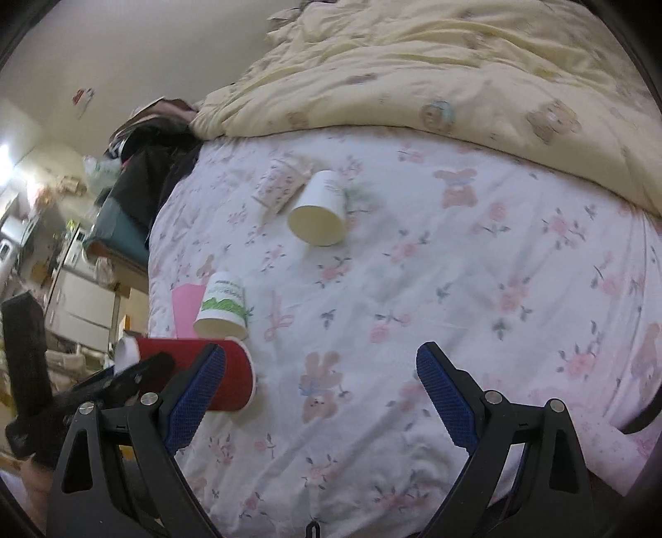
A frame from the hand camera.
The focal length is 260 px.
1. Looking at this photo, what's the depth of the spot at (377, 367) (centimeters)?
22.7 centimeters
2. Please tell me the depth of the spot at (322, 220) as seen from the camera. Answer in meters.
0.289 meters
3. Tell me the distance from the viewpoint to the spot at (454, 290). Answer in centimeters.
21.2 centimeters
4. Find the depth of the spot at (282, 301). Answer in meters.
0.325 meters
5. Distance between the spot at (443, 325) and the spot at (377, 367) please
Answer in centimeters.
7.3 centimeters
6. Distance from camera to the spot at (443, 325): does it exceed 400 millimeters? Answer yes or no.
No
